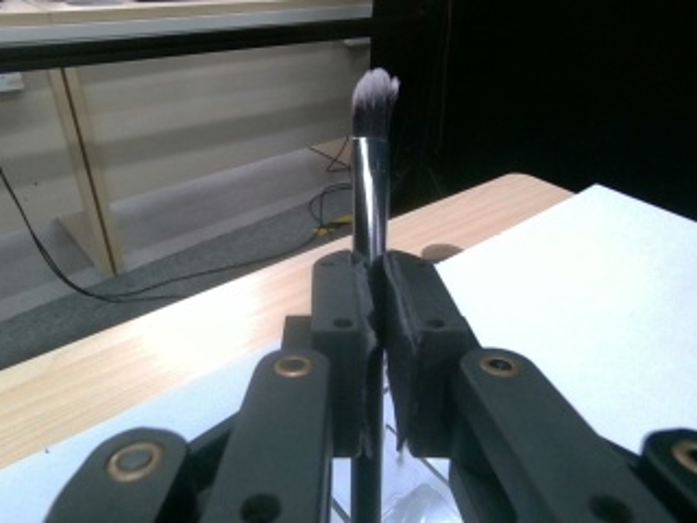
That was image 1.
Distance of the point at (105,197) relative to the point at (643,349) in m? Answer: 1.33 m.
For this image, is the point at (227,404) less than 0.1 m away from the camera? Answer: No.
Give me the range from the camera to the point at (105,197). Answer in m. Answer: 1.30 m.
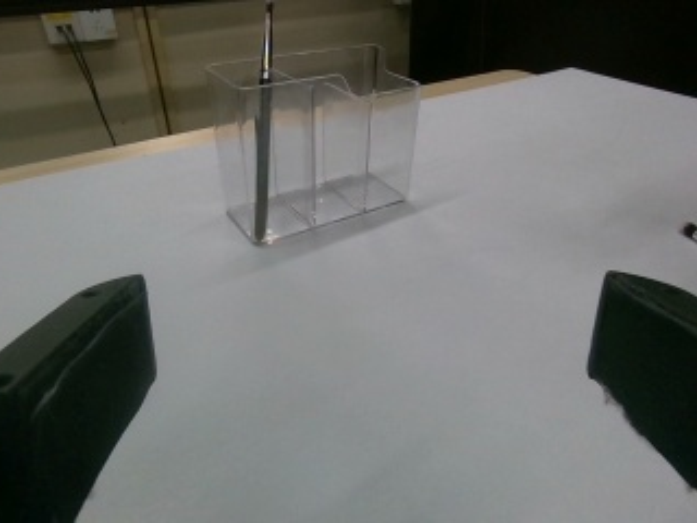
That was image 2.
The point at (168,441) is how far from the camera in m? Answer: 0.19 m.
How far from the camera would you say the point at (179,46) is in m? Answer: 1.39 m.
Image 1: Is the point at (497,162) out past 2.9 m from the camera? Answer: No.
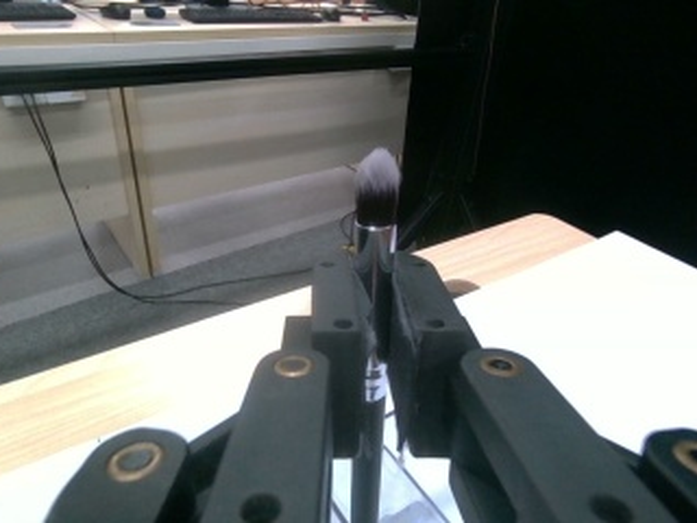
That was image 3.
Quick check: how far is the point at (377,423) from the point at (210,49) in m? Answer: 1.30 m.
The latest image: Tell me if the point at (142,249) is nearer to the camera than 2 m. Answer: Yes.
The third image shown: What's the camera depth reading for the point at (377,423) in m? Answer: 0.10 m.
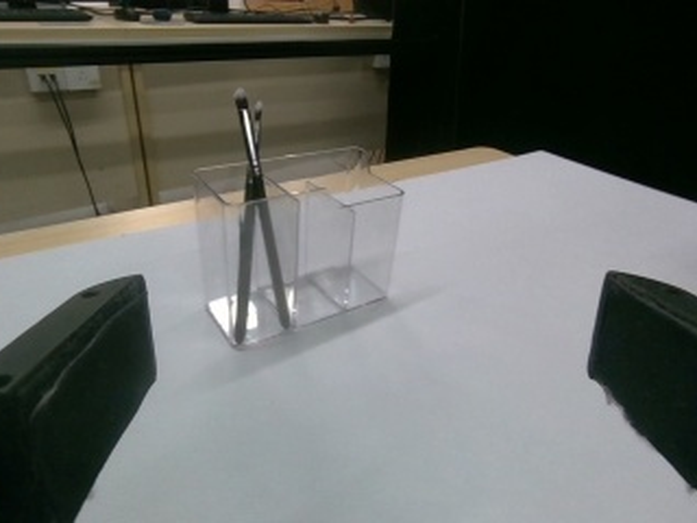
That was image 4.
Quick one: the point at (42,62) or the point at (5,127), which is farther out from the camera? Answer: The point at (5,127).
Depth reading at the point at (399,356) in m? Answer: 0.31 m.
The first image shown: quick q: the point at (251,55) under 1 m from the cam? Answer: No.
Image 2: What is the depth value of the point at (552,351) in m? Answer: 0.24 m.
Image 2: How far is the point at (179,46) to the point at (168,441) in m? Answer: 1.47 m.
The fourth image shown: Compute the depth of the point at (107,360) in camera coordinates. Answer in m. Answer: 0.07 m.
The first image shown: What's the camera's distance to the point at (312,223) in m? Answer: 1.82 m.
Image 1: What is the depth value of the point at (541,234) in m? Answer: 0.47 m.
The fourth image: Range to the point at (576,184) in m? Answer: 0.61 m.
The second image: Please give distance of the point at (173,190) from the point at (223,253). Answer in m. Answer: 0.10 m.
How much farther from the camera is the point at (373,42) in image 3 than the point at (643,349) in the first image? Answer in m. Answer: 1.16 m.
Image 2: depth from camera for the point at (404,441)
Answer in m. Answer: 0.19 m.
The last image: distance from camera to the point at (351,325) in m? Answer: 0.33 m.
